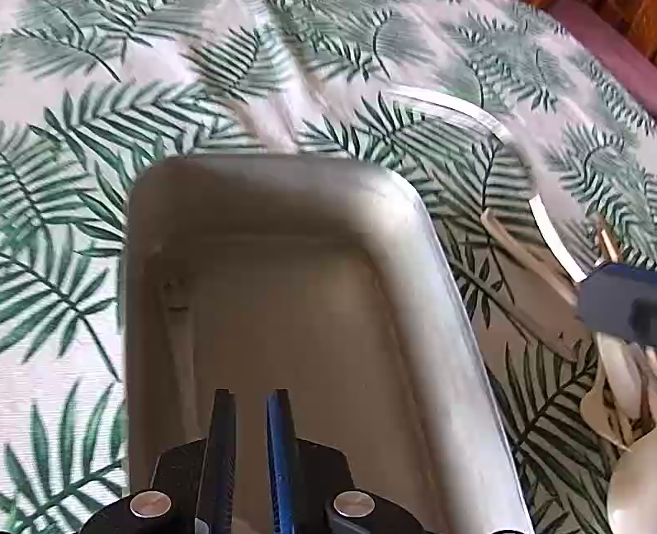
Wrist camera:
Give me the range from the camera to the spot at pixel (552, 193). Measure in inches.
Approximately 13.6 inches.
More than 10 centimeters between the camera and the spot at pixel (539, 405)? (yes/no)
Yes.
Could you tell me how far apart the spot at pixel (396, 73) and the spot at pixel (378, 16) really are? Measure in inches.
Approximately 4.4 inches.
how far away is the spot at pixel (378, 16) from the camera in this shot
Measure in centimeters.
Approximately 45.2 centimeters.
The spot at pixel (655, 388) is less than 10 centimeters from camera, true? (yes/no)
No.
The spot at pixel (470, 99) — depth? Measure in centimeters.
Approximately 39.5 centimeters.
